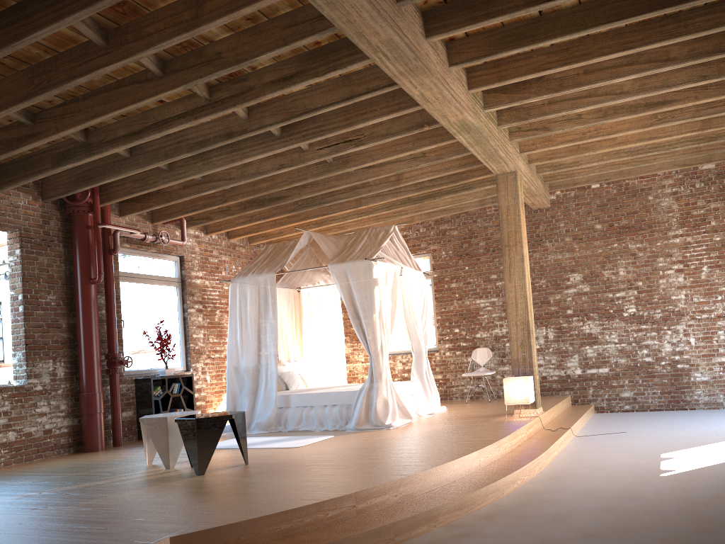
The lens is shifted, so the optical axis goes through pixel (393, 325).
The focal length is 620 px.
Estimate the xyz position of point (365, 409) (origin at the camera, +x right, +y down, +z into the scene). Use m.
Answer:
(-0.34, 1.03, 7.70)

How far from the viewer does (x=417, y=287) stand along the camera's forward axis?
9046 millimetres

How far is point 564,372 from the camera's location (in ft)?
33.8

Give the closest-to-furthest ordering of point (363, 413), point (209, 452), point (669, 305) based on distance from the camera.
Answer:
point (209, 452)
point (363, 413)
point (669, 305)

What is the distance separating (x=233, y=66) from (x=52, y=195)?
12.4 ft

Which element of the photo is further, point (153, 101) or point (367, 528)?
point (153, 101)

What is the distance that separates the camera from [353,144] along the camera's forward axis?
23.7 feet

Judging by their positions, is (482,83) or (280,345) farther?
(280,345)

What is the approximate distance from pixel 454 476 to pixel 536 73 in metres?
3.73

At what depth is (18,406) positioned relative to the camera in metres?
7.08

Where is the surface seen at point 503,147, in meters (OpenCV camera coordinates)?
(1.27, -2.08, 7.30)

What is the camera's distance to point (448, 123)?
6144 millimetres

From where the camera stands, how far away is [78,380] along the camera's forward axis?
7.82m

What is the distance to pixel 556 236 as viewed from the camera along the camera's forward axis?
10.4m

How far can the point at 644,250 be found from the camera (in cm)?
982

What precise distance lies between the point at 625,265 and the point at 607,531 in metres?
6.85

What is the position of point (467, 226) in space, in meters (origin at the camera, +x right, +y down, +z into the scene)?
(1.29, -1.75, 10.98)

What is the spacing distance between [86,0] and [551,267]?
794 centimetres

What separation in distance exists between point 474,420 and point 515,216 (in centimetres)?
264

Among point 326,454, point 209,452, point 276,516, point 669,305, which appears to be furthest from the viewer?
point 669,305

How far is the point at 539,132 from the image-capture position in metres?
7.52

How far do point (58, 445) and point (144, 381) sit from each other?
141cm

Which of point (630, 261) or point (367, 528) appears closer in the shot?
point (367, 528)
